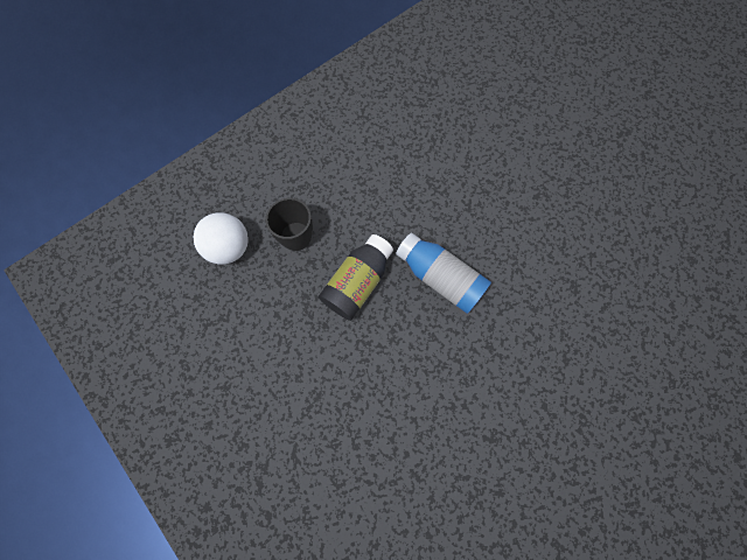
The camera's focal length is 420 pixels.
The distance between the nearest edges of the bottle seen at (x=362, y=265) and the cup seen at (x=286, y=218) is 4.8 centimetres.
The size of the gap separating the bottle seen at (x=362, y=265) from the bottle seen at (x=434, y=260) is 0.4 centimetres.
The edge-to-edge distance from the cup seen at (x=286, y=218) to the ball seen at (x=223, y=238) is 2.7 centimetres.
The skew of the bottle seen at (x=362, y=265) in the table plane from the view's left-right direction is 56°.
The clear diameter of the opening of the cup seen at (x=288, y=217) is 4.4 centimetres.
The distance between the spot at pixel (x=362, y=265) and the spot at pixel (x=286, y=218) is 11.5 centimetres.
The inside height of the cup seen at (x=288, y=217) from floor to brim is 4.6 centimetres.
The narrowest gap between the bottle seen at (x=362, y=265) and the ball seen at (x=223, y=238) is 9.9 centimetres.
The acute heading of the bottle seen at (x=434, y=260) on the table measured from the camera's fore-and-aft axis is 52°.
